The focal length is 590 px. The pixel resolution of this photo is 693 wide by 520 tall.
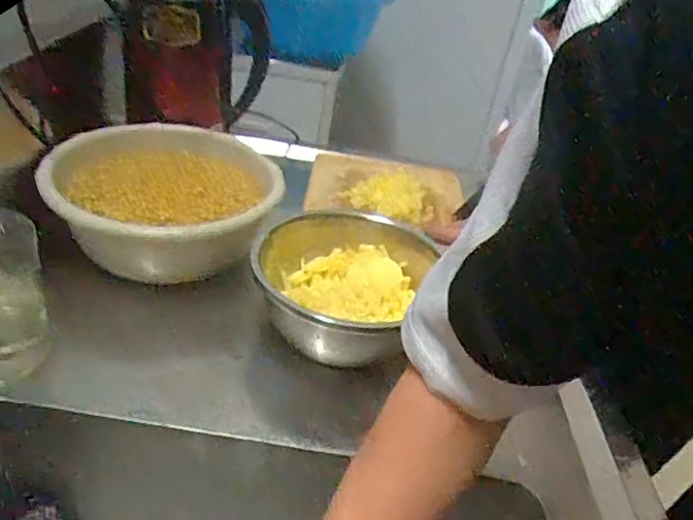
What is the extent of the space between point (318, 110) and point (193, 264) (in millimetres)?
647

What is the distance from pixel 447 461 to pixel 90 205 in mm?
487

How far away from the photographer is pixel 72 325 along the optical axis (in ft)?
1.90

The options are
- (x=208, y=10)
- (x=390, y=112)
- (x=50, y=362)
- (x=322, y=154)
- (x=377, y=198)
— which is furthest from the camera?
(x=390, y=112)

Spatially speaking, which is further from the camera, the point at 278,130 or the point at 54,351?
the point at 278,130

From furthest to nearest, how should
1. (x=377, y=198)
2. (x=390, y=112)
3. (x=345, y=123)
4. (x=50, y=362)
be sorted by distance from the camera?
(x=390, y=112) → (x=345, y=123) → (x=377, y=198) → (x=50, y=362)

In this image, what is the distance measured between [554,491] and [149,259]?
1.479 ft

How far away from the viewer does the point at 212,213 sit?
27.21 inches

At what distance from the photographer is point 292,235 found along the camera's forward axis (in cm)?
67.4

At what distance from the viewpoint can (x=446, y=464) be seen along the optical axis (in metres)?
0.38

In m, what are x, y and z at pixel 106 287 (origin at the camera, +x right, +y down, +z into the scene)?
(-0.265, 0.030, 0.639)

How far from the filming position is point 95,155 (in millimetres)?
709

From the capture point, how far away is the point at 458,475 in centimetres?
38.5

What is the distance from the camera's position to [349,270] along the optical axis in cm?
68.4

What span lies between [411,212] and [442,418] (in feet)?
1.71

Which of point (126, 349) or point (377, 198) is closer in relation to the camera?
point (126, 349)

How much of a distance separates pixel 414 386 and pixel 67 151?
51.1cm

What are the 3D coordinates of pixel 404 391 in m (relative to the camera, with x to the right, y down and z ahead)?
(0.039, 0.089, 0.399)

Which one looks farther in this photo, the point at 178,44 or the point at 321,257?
the point at 178,44

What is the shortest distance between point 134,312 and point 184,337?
0.211ft

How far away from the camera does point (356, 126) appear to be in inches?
54.55

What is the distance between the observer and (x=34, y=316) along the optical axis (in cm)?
55.3

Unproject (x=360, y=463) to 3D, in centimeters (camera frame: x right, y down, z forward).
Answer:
(0.9, 13.7, 39.6)
